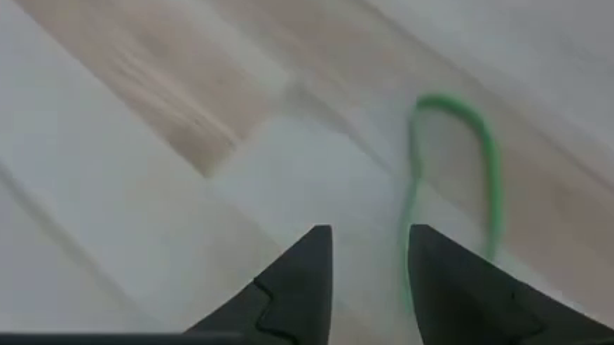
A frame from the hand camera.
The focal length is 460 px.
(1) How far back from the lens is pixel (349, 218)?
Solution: 5.8 inches
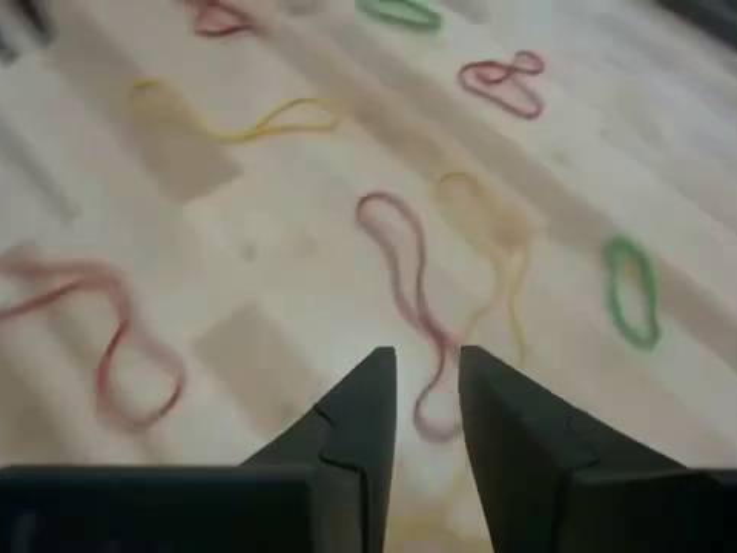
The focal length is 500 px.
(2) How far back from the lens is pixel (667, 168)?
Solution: 14.7 inches
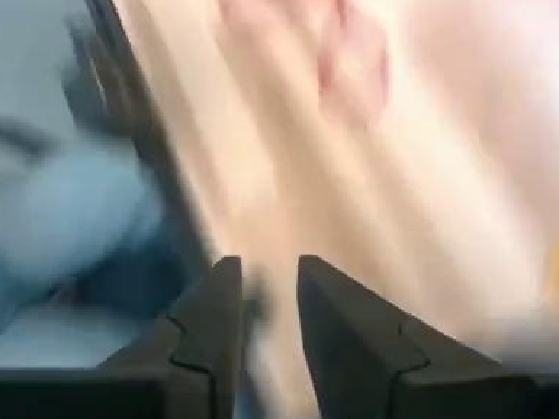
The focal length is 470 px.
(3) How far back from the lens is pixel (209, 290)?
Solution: 3.3 inches
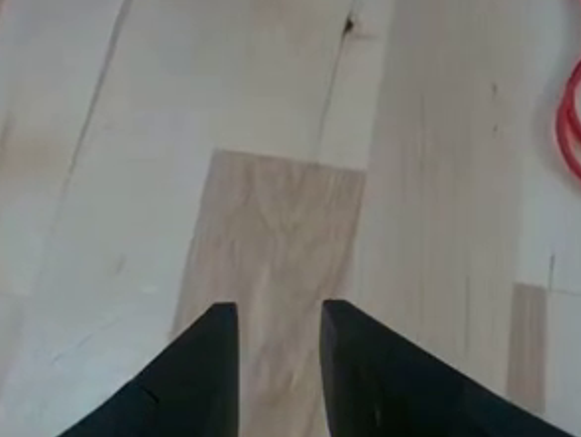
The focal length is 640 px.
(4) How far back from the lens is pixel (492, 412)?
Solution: 2.8 inches
